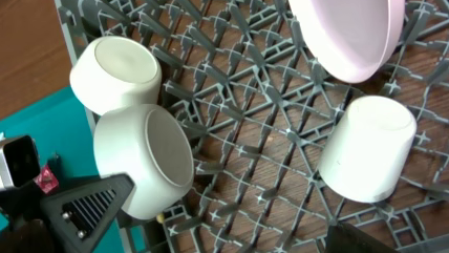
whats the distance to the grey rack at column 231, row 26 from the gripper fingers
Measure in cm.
About 40.5 cm
